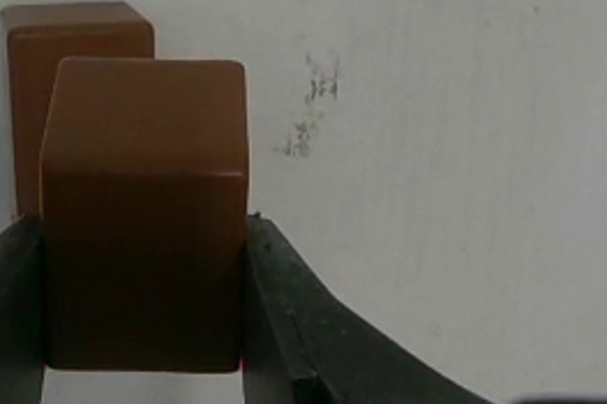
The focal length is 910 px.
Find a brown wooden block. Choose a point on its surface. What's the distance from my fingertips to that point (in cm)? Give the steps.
Where the fingertips would meet: at (143, 237), depth ≈ 14.9 cm
Brown wooden block: at (144, 208), depth ≈ 12.7 cm
Ahead = object depth - fingertip depth = 12.7 - 14.9 = -2.2 cm
Right of the fingertips ≈ 0.1 cm
Down from the fingertips ≈ -0.7 cm
Distance = √(ahead² + right² + down²) = √((-2.2)² + 0.1² + (-0.7)²) = 2.3 cm
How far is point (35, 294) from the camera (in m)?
0.128
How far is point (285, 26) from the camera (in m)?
0.220
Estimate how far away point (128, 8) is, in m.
0.200
